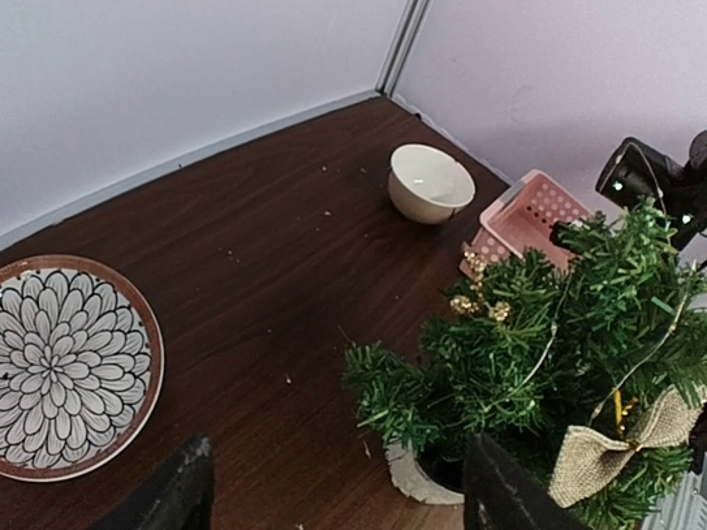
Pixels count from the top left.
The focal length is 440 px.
Q: Is the patterned plate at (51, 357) sitting left or right of the fingertips?
A: left
Q: If the end effector travels 30 centimetres straight along where it's pointed, does it stop short of the patterned plate?
A: no
